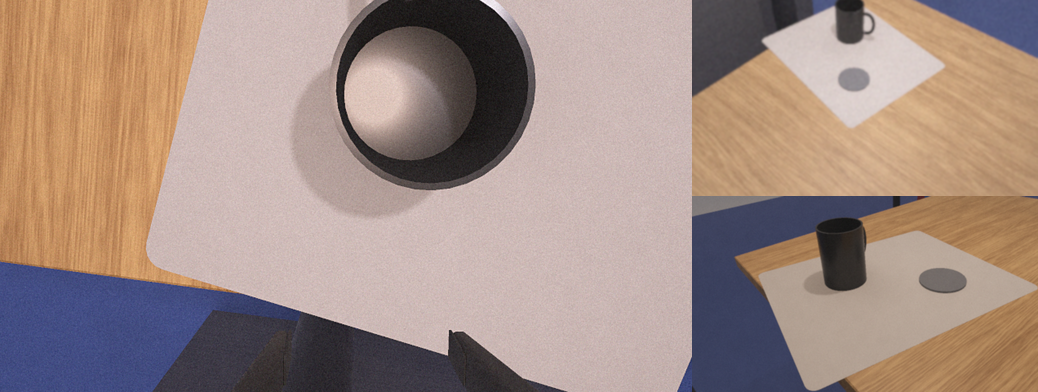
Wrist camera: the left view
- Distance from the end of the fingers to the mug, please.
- Around 223 mm
